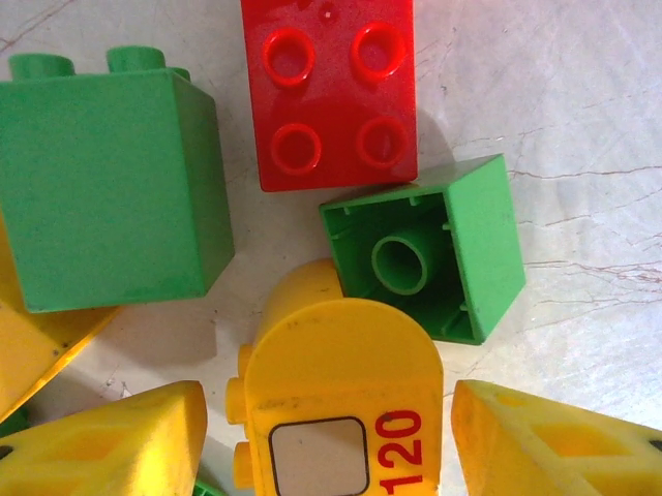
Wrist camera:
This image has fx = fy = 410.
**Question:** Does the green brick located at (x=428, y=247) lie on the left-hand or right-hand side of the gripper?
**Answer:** right

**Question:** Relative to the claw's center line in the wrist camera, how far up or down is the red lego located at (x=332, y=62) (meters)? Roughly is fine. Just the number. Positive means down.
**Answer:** -0.07

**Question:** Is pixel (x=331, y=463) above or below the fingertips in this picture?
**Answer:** below

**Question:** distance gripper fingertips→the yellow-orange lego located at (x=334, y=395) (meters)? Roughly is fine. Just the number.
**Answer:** 0.02

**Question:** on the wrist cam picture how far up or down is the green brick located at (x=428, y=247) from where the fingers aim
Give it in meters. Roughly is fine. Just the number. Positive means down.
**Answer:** -0.04

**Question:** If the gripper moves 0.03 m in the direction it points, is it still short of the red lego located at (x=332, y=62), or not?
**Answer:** no

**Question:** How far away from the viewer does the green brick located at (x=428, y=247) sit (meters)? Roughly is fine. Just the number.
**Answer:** 0.08

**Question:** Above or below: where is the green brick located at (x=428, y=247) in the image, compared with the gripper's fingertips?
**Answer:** above

